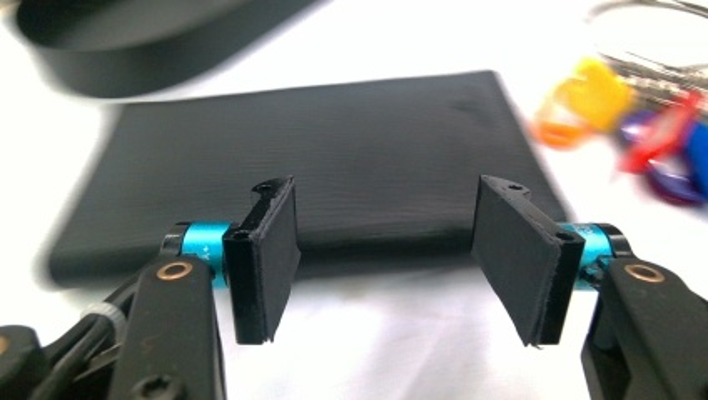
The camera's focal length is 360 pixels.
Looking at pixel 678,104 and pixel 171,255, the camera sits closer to pixel 171,255.
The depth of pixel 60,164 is 18.2 centimeters.
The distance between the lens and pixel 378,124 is 17.2 centimeters.
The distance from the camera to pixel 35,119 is 20.5 centimeters.
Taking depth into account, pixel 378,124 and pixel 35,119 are 19.6 centimeters apart.
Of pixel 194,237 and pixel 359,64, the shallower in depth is pixel 194,237.
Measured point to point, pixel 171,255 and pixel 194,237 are 0.8 centimeters apart.
